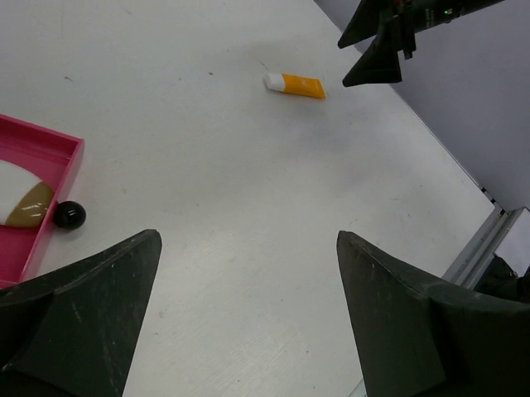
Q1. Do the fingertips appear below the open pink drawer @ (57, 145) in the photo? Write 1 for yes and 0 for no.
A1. 1.

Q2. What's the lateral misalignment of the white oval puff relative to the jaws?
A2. Left by 232 mm.

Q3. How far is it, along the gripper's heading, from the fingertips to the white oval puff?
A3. 124 mm.

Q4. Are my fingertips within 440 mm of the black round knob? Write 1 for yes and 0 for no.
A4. 1

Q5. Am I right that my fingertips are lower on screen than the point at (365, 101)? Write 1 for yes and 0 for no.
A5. 1.

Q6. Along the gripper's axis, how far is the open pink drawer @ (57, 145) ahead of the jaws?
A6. 195 mm.

